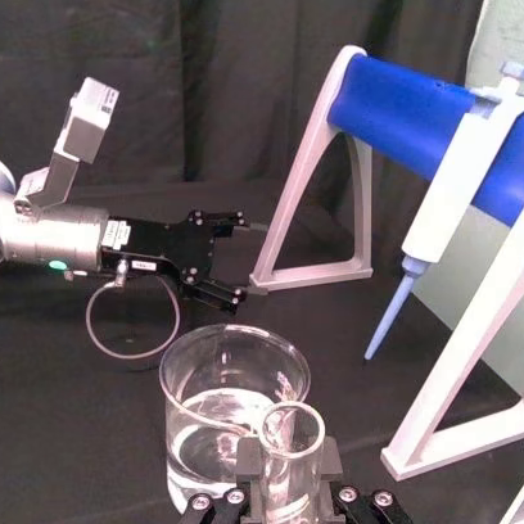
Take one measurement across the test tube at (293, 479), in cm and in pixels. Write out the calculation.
Real span ≈ 1.6 cm
Edge pixels: (261, 479), (320, 479)
Span in the image = 320 - 261 = 59 px
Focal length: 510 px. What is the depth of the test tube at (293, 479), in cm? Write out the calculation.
Distance from the camera = focal length · real span / span in the image = 510 · 1.6 / 59 = 13.8 cm
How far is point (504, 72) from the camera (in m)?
0.315
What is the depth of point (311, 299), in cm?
62.0
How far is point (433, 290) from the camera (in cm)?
105.6
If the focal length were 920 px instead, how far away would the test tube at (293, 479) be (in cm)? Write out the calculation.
Distance from the camera = focal length · real span / span in the image = 920 · 1.6 / 59 = 24.9 cm
